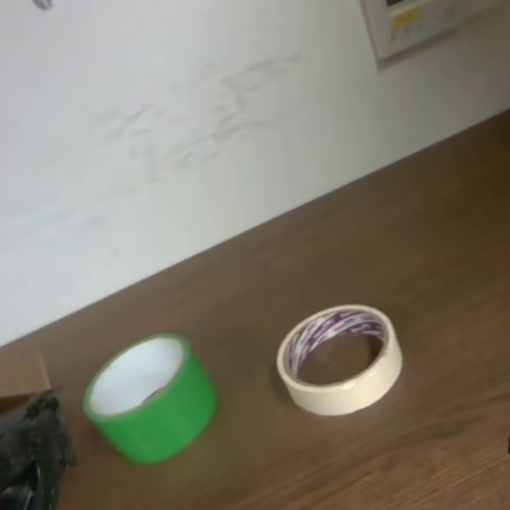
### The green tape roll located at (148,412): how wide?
The true width of the green tape roll located at (148,412) is 8.1 centimetres.

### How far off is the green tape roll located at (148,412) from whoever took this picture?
In this image, the depth of the green tape roll located at (148,412) is roughly 32.0 centimetres.

